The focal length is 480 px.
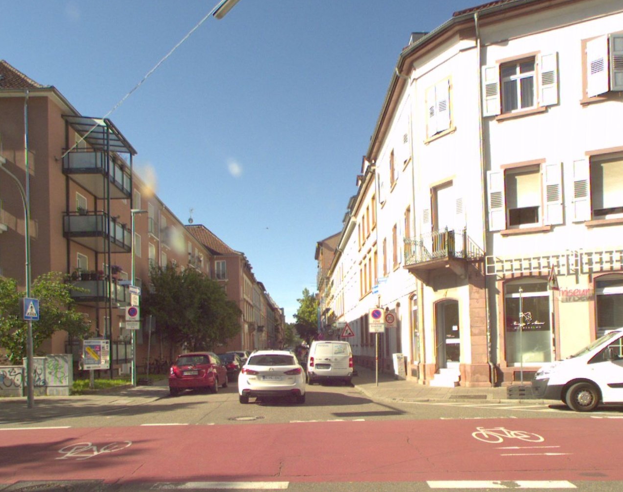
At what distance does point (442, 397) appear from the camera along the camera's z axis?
43.0 feet

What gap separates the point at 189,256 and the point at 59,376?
1245 inches

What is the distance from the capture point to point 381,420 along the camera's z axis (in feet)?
28.5

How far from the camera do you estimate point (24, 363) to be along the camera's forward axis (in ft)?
50.7

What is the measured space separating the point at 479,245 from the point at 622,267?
416 centimetres

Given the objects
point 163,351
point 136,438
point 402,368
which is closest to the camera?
point 136,438

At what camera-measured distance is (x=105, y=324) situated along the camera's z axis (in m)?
25.5

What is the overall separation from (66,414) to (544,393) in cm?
1151

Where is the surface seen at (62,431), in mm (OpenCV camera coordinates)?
(-4696, 3426, 8439)

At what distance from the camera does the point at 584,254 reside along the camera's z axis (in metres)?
14.9

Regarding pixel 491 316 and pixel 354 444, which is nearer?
pixel 354 444

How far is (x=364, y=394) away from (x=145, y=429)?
29.3 ft

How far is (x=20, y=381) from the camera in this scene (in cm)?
1533

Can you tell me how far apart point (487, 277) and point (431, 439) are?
997cm

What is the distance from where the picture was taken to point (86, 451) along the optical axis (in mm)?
6579

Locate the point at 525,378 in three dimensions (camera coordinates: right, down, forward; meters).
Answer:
(6.93, 4.21, 14.90)

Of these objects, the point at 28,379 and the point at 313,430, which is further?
the point at 28,379

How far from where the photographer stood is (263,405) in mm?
11805

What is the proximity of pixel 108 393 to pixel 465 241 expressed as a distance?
13379mm

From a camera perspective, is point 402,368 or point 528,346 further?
point 402,368

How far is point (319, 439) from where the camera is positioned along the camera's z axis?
709cm

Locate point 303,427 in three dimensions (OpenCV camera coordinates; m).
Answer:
(-0.12, 3.13, 7.89)

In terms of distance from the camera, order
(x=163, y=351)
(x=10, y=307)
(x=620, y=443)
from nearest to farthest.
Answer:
(x=620, y=443) → (x=10, y=307) → (x=163, y=351)
